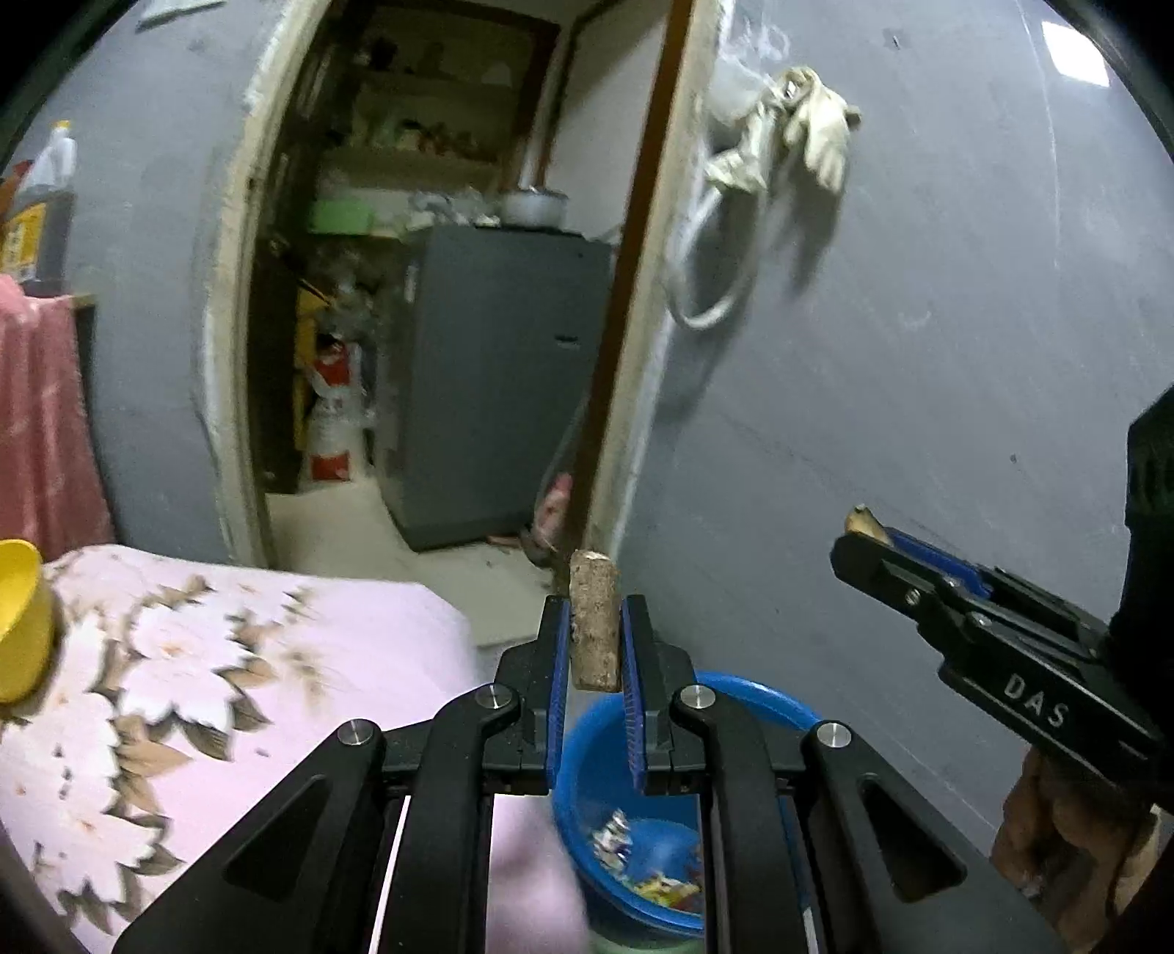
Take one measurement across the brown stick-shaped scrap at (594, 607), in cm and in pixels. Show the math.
Physical size ≈ 3.9 cm
Endpoints: (594, 551), (594, 691)
Size in the image = 691 − 551 = 140 px
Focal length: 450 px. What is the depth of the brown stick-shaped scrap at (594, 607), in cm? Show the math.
Distance = focal length × physical size / size in the image = 450 × 3.9 / 140 = 12.5 cm
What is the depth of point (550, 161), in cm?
139.6
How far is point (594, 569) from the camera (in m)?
0.125
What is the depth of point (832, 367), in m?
0.601
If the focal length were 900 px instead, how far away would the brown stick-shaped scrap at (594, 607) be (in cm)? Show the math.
Distance = focal length × physical size / size in the image = 900 × 3.9 / 140 = 25.1 cm
